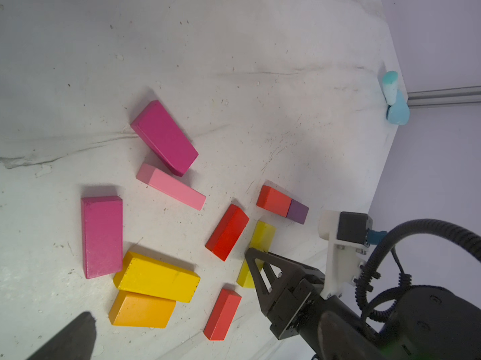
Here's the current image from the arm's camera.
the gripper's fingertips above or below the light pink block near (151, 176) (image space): below
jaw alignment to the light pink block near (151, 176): 4.7 centimeters left; 2.1 centimeters up
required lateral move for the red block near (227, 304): right
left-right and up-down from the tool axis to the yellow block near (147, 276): 5.9 centimeters left; 7.1 centimeters down
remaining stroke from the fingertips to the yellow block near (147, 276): 9.7 centimeters
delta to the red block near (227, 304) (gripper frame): 2.3 centimeters right; 16.5 centimeters down; 14.5 centimeters forward
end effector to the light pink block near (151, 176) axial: 10.7 centimeters
